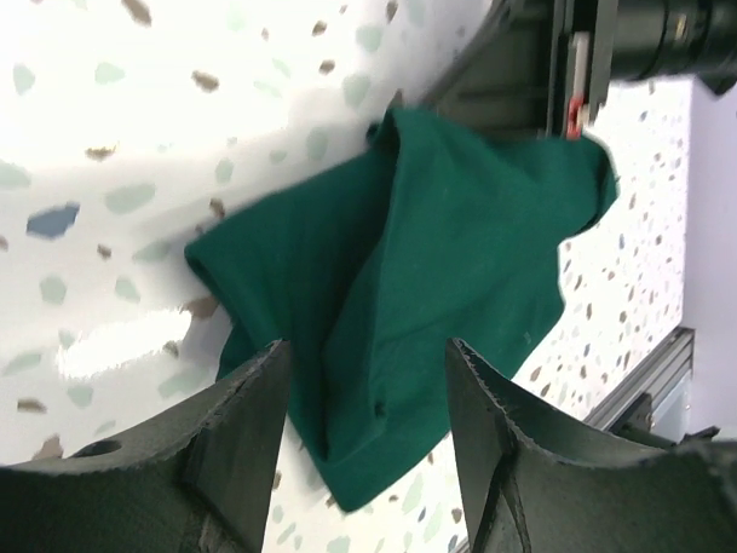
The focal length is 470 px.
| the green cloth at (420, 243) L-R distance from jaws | Right: 2cm. |
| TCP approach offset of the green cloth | 9cm. |
